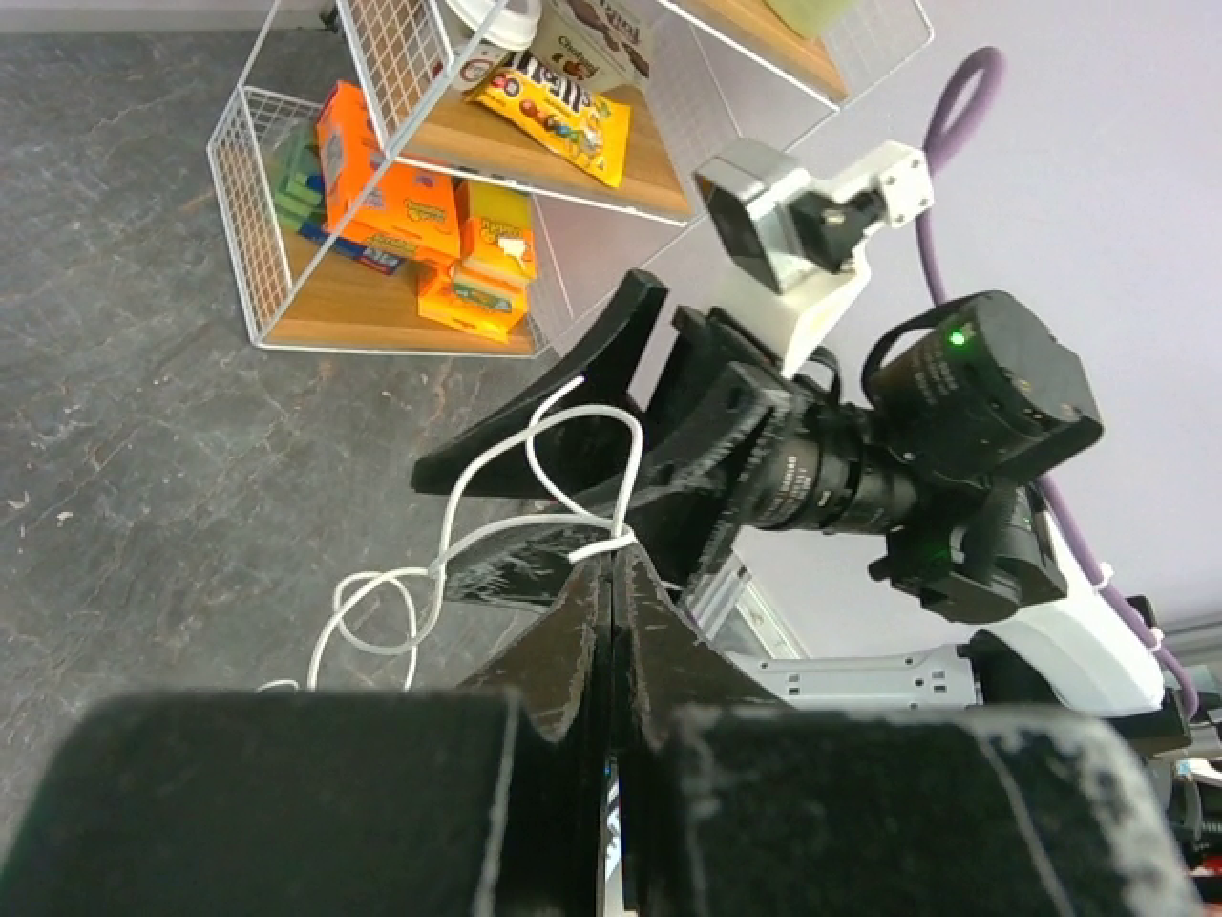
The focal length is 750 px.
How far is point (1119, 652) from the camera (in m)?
0.411
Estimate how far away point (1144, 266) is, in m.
0.579
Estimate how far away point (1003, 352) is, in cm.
25.8
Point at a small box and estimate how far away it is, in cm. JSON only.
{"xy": [440, 304], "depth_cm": 72.9}
